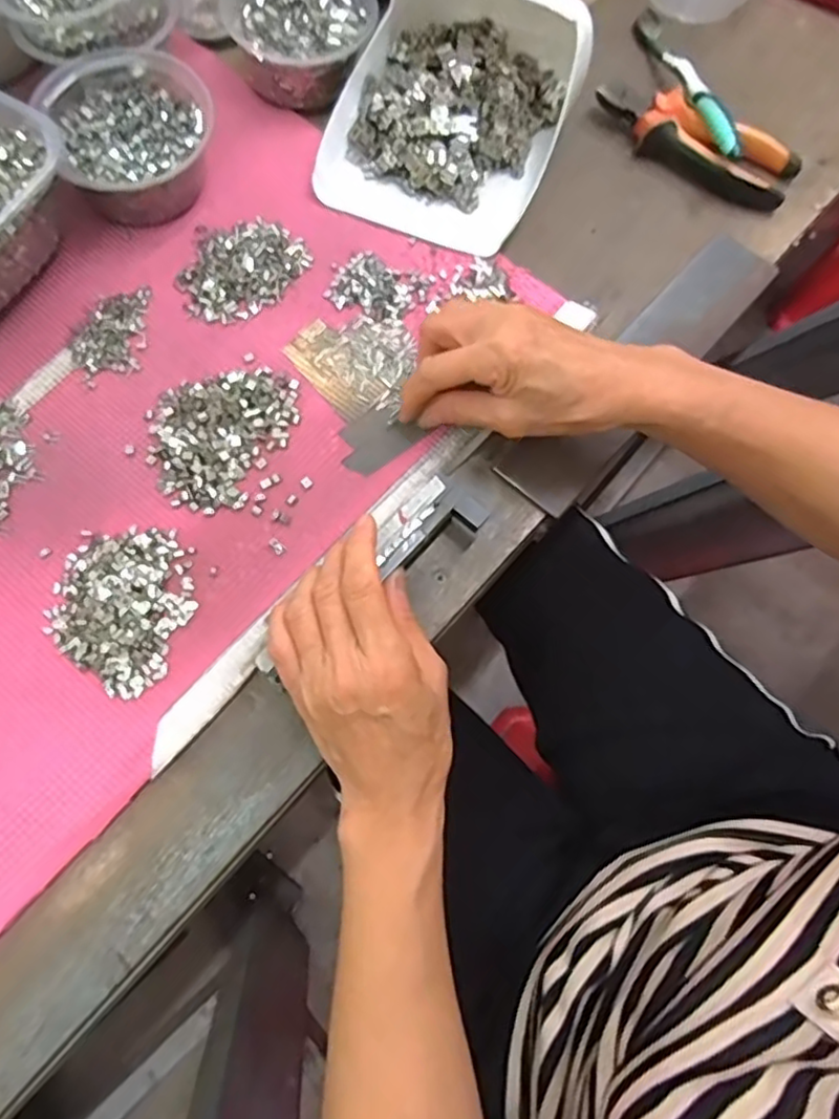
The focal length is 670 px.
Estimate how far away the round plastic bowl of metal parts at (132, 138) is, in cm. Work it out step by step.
Edges: (30, 102), (213, 102)
Physical size ~ 12.6 cm
Apparent size = 213 - 30 = 183 px
Distance = focal length * physical size / apparent size = 670 * 12.6 / 183 = 46.1 cm
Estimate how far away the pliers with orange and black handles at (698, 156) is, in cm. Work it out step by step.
Edges: (597, 88), (786, 190)
Physical size ~ 15.8 cm
Apparent size = sqrt((786 - 597)**2 + (190 - 88)**2) = 215 px
Distance = focal length * physical size / apparent size = 670 * 15.8 / 215 = 49.2 cm
